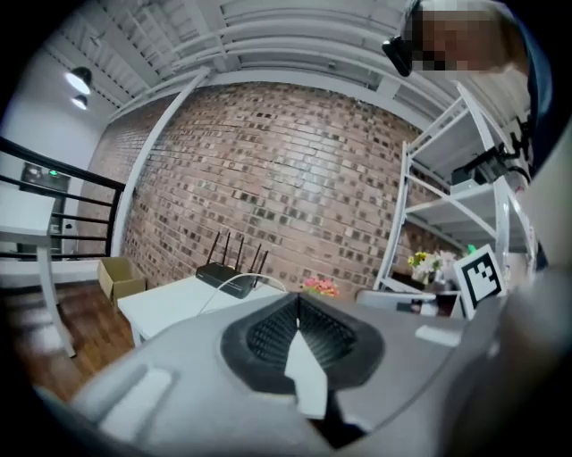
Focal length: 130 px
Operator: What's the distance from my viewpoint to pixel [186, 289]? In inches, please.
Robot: approximately 15.5 inches
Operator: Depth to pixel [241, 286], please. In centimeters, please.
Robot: approximately 52.1 centimeters
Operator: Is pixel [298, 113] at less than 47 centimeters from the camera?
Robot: no
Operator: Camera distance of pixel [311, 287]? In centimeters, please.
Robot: approximately 54.2 centimeters
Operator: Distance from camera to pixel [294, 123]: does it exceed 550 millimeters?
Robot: yes
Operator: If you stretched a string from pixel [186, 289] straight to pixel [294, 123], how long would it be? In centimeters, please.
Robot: approximately 110.5 centimeters
